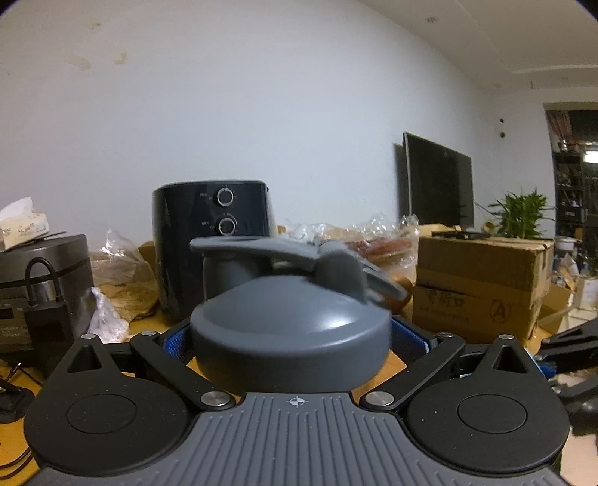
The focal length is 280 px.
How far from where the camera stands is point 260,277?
0.107 m

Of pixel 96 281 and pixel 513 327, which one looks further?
pixel 96 281

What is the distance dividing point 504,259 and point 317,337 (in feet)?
1.233

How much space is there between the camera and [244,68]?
3.024 ft

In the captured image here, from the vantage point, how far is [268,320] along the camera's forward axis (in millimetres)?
89

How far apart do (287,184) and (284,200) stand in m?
0.068

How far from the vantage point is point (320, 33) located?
108.5 centimetres

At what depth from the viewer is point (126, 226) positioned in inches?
30.67

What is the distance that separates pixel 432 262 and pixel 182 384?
46.8 centimetres

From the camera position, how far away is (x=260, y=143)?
100.2 centimetres

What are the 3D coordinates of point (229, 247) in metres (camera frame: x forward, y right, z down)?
(0.107, -0.027, -0.002)

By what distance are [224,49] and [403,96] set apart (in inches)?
43.59

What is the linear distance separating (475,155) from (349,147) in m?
1.599

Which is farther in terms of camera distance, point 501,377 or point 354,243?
point 354,243

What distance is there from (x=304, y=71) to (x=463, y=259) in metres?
1.089

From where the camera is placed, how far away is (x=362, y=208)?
1318 mm

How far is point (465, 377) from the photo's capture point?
64 mm

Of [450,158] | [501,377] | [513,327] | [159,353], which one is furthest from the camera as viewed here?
[450,158]

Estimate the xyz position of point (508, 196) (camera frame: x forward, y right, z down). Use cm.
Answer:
(144.9, 142.1, -37.7)

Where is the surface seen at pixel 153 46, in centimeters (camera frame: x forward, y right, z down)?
(71.3, -53.2, -76.0)

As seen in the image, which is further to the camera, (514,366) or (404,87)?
(404,87)

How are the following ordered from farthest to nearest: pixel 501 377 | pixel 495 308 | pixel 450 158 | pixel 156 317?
pixel 450 158 → pixel 156 317 → pixel 495 308 → pixel 501 377

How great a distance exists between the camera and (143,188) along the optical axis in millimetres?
797
